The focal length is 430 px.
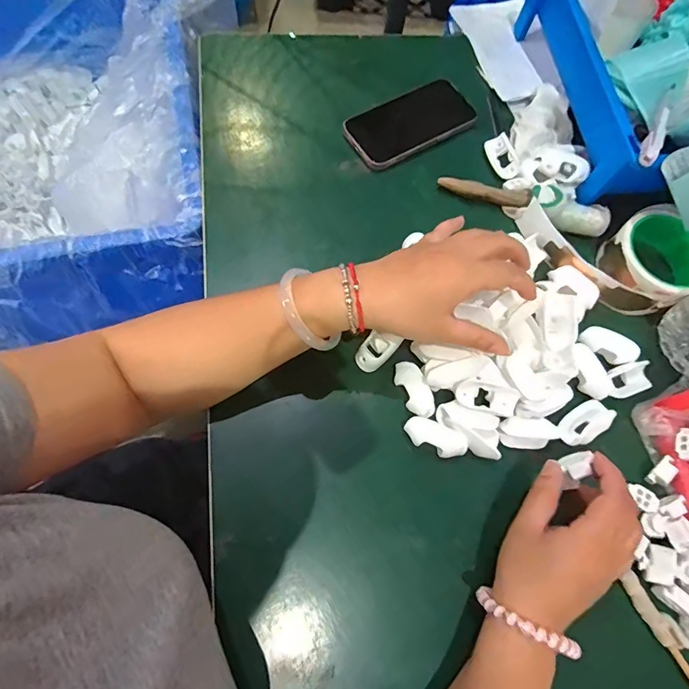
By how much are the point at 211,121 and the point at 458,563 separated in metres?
0.498

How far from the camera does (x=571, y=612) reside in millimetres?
294

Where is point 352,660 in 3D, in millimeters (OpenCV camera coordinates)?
(6, 236, 321)

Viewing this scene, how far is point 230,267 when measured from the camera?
420mm

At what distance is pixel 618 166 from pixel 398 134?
22.0cm

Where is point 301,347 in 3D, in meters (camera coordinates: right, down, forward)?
(-0.034, 0.003, 0.338)

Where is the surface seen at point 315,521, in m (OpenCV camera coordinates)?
(-0.024, 0.146, 0.356)

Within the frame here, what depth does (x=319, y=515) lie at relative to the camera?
0.357m

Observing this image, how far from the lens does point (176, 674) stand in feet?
0.695

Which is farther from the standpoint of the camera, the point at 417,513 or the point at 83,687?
the point at 417,513

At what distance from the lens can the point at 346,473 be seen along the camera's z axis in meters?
0.366

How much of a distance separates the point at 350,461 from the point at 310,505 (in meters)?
0.049

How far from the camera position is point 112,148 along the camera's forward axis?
1.577 feet

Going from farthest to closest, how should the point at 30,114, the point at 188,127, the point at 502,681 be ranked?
the point at 30,114 → the point at 188,127 → the point at 502,681

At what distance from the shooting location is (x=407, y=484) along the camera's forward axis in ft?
1.198

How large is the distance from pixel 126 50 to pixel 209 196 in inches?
11.07

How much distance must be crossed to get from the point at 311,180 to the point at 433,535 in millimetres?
357

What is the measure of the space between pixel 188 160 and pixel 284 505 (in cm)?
35.5

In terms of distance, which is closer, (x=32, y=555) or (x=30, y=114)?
(x=32, y=555)

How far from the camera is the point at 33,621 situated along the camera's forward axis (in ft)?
0.609

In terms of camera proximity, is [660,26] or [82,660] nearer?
[82,660]

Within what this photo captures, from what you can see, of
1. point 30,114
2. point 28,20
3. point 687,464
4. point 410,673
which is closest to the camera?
point 410,673

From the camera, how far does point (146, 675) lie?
20.4cm
